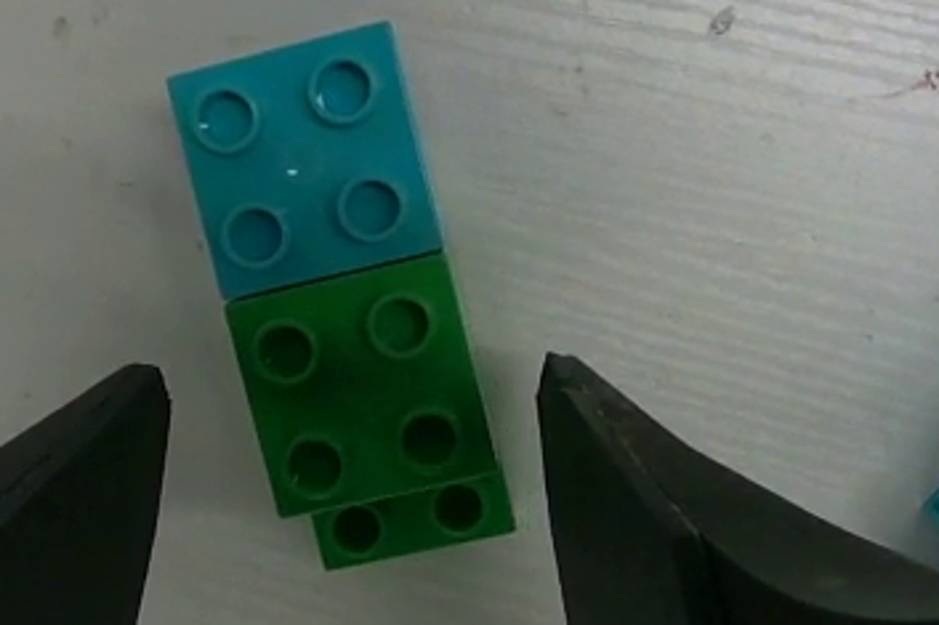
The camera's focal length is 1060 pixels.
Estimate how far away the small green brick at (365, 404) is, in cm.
14.5
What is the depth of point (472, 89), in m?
0.167
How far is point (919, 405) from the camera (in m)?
0.167
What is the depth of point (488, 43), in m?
0.166
